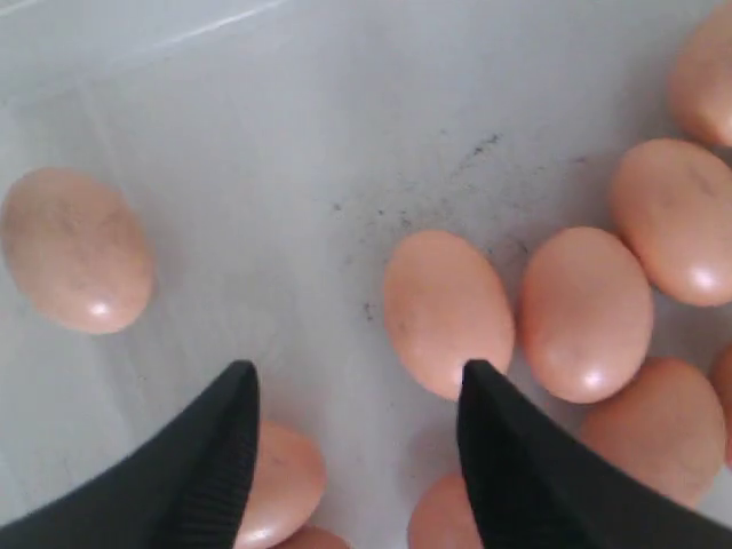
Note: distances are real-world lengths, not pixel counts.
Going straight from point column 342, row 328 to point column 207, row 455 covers 0.14 meters.
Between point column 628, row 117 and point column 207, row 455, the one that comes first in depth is point column 207, row 455.
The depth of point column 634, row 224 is 0.19 meters.
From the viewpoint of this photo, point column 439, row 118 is 0.22 meters away.
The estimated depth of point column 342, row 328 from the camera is 0.22 meters.
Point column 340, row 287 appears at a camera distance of 0.22 meters.
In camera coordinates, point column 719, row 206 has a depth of 0.18 meters.
